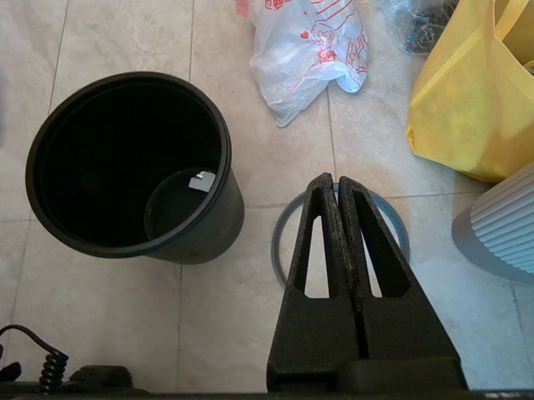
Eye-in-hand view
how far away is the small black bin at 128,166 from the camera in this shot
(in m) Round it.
0.66
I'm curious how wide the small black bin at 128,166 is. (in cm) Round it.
26
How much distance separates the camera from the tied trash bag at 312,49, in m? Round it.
0.71
